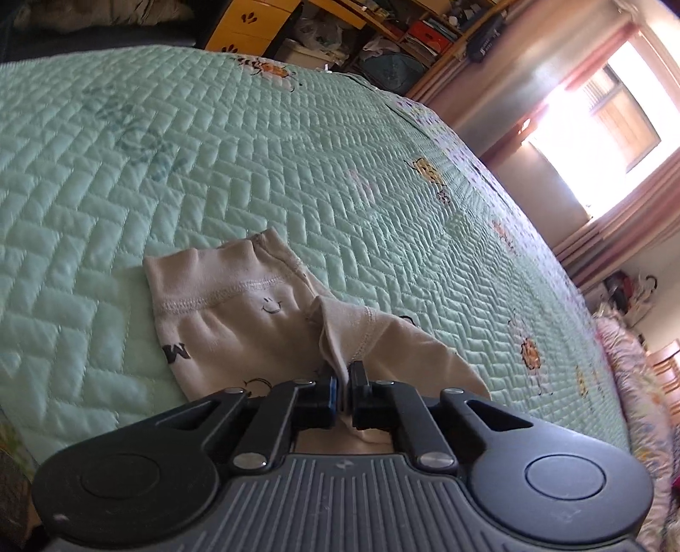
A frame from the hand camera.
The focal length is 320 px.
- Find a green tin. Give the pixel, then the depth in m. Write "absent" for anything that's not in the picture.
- absent
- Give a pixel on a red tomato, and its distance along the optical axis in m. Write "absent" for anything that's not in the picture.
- absent
